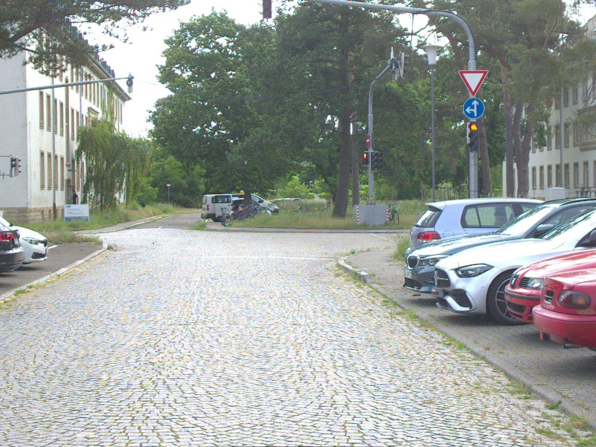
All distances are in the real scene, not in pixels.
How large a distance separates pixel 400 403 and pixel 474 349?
12.9 feet

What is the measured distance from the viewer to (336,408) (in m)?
9.31

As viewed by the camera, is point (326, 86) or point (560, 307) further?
point (326, 86)

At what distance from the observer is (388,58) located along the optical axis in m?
60.4

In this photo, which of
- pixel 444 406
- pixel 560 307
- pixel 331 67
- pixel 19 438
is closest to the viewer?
pixel 19 438

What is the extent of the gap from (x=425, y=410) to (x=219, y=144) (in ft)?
225

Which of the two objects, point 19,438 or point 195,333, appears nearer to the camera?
point 19,438

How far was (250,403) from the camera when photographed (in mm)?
9299

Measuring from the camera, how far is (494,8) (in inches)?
2218

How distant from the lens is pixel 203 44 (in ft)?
259

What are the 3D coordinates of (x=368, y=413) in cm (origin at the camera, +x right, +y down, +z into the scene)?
(50, 133, 902)

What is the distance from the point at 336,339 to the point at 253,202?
196 ft

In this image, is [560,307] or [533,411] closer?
[533,411]

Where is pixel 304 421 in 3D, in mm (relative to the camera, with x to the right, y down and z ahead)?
(47, 1341, 8717)

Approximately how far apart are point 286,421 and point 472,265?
7.26m

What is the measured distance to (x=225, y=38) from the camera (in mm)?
77187

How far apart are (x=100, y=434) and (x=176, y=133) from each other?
227 feet

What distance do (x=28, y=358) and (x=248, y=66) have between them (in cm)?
6553

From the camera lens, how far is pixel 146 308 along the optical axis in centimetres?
1710

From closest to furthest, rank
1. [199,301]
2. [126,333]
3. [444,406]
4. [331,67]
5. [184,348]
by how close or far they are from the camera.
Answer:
[444,406]
[184,348]
[126,333]
[199,301]
[331,67]

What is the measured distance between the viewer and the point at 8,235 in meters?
22.2

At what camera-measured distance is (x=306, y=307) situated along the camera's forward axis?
17.3m

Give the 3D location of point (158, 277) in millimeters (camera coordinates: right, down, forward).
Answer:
(-2595, 998, 23777)
